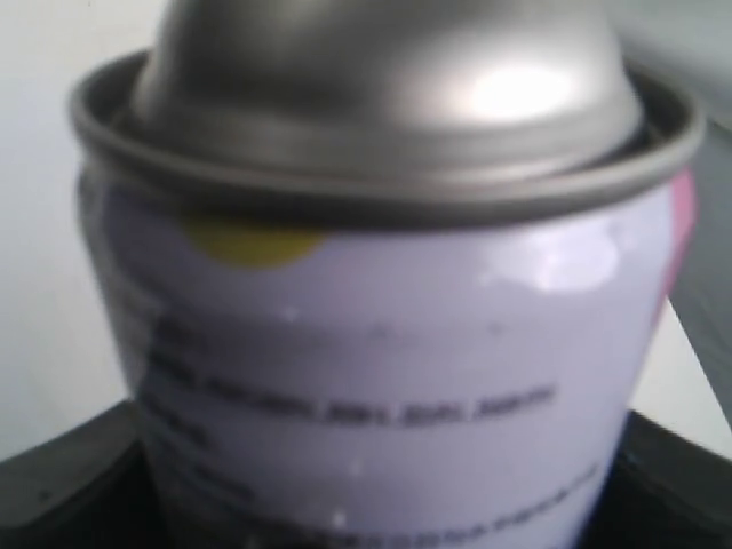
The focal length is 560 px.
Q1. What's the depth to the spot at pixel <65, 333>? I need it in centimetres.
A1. about 26.2 centimetres

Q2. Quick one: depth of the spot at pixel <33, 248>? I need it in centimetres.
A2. about 26.9 centimetres

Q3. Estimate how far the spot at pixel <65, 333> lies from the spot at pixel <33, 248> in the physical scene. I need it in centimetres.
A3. about 4.4 centimetres

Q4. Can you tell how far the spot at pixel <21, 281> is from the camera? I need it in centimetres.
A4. about 26.1 centimetres

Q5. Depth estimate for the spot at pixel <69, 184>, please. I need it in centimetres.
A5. about 28.9 centimetres

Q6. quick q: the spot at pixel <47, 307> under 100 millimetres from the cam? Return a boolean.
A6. false

